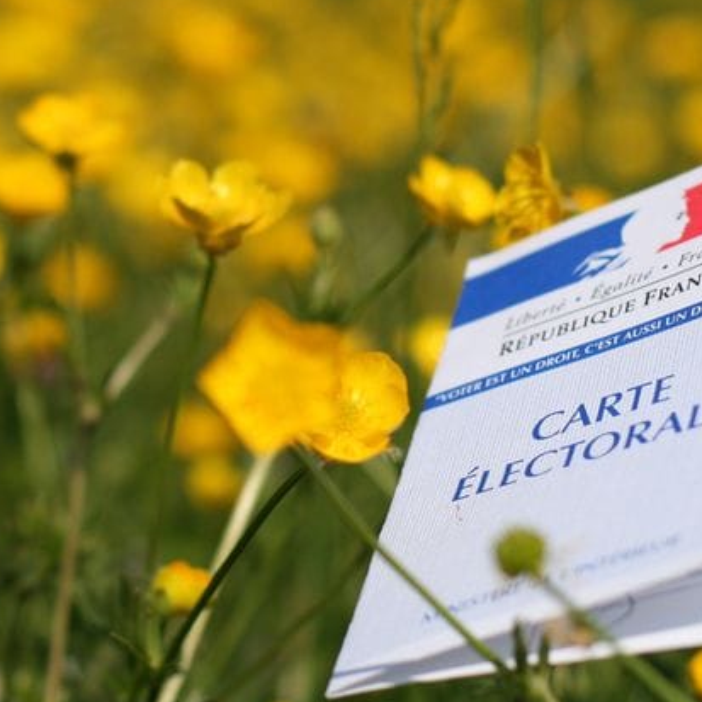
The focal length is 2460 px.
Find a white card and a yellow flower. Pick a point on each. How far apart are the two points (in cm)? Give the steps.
White card: pixel (636, 422), depth ≈ 38.9 cm
Yellow flower: pixel (276, 379), depth ≈ 41.6 cm
Difference across the image ≈ 5.6 cm
Depth difference = 41.6 − 38.9 = 2.7 cm
Straight-line distance = √(difference across the image² + depth difference²) = √(5.6² + 2.7²) = 6.2 cm
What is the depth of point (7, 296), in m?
0.620
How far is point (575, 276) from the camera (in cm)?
43.6
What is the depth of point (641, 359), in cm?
40.3
